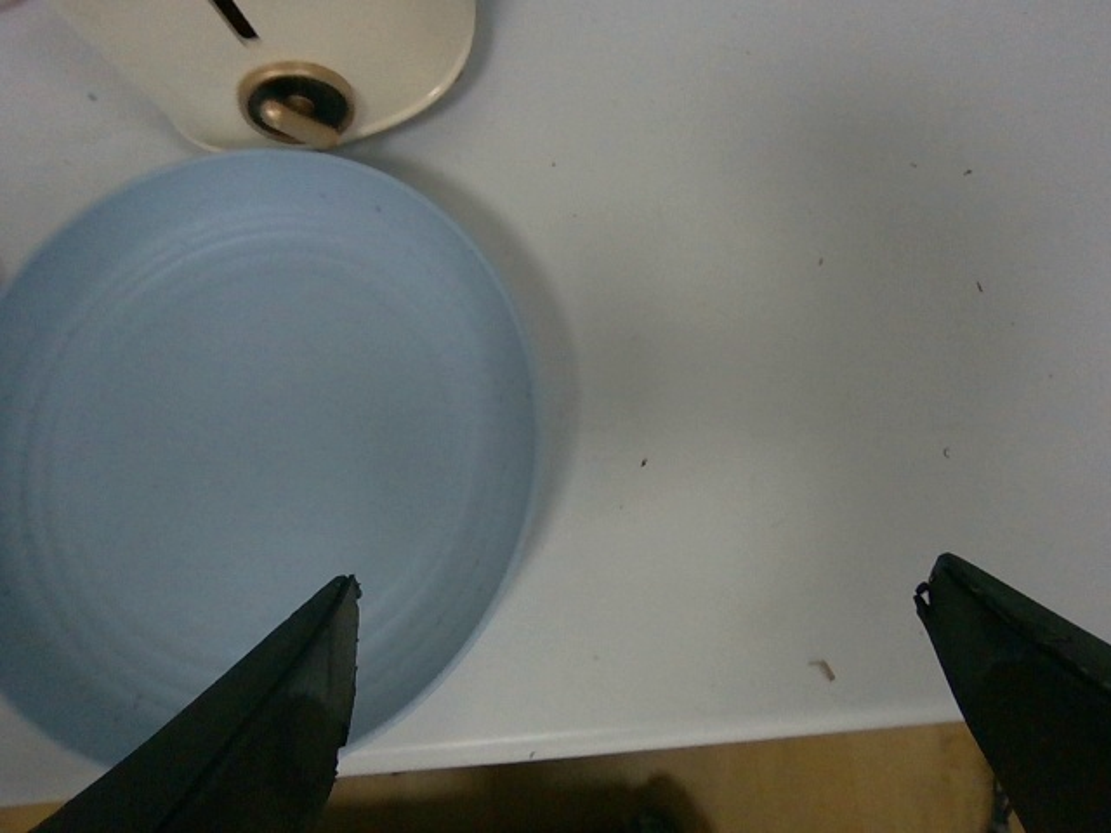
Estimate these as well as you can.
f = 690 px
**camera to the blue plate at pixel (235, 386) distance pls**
270 mm

